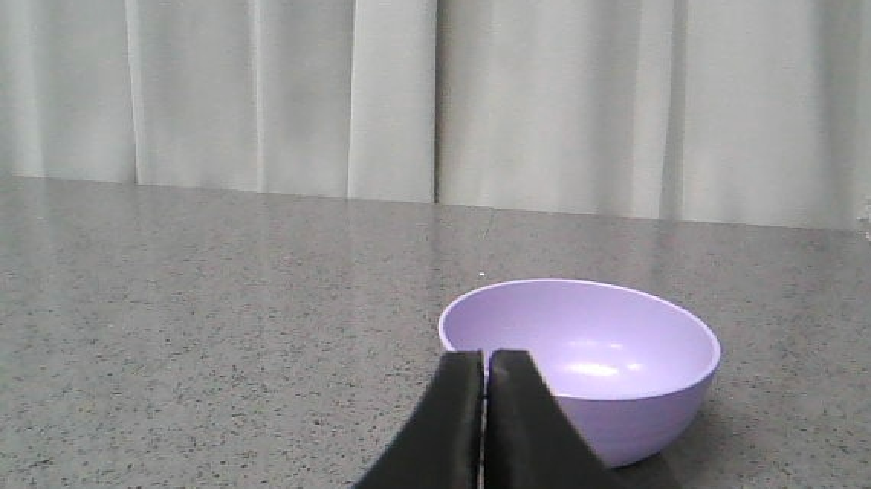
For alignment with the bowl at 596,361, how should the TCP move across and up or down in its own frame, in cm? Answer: right by 6.1 cm; down by 15.1 cm
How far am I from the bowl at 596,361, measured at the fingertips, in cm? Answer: 30.4 cm
